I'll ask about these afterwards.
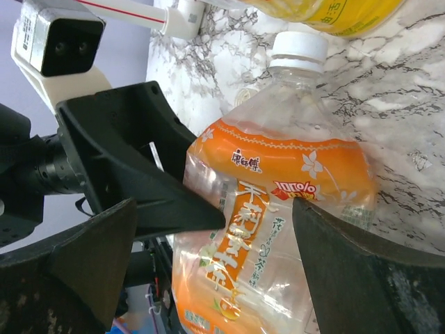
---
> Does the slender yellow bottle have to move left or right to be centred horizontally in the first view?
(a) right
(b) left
b
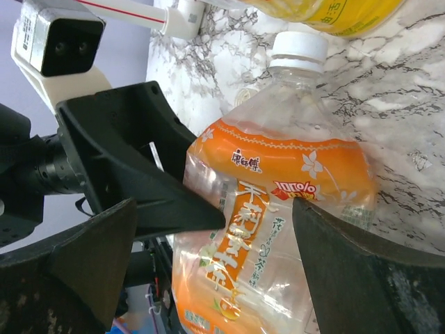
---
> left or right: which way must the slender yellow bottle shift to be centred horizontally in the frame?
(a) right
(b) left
b
